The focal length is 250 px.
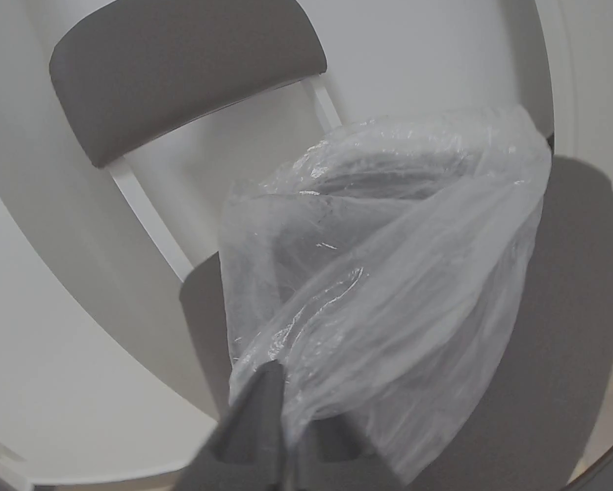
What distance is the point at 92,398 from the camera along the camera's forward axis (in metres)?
0.255

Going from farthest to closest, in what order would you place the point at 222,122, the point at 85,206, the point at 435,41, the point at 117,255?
1. the point at 435,41
2. the point at 222,122
3. the point at 117,255
4. the point at 85,206

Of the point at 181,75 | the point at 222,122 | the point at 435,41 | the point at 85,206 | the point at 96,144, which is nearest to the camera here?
the point at 96,144

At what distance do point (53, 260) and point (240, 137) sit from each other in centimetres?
37.8

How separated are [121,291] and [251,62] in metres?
0.362

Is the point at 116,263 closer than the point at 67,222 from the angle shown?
No

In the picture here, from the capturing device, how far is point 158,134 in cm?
25.9

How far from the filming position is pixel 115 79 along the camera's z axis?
8.06 inches

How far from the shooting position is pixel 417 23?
47.2 cm

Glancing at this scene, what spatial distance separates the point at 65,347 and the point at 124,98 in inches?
11.99

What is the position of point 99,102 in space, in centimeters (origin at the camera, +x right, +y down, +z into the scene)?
(-22.6, -15.7, 20.1)

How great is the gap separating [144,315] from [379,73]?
66.4 cm

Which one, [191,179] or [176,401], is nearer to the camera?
[176,401]

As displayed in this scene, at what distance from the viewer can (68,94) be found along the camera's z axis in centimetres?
18.1

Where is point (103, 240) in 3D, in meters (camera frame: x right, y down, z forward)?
(-0.289, -0.005, 0.296)

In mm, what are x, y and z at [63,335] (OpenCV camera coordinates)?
(-278, 109, 209)

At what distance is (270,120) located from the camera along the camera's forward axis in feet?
1.524

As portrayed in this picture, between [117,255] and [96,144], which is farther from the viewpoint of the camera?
[117,255]

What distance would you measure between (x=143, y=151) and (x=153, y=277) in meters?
0.236

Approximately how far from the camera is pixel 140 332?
292mm

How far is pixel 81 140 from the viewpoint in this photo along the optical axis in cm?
20.7

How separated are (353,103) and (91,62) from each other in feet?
1.605

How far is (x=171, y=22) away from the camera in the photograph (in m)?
0.221
